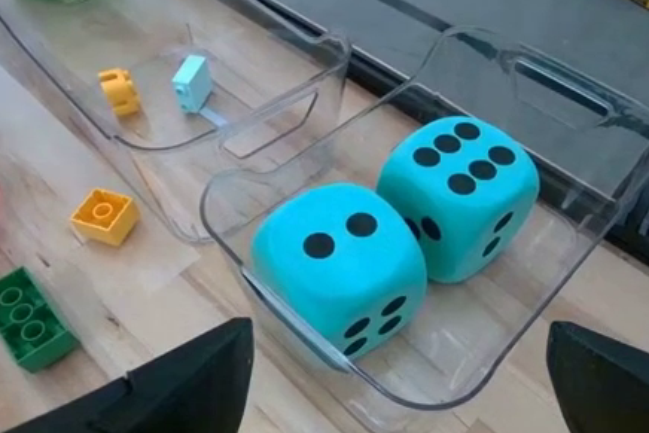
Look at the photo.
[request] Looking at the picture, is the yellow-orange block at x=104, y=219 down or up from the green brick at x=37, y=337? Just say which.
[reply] Up
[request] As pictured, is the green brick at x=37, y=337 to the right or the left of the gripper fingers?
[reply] Left
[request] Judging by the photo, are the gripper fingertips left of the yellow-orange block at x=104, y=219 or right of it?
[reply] Right
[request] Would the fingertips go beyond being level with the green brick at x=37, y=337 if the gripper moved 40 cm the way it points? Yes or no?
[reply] Yes
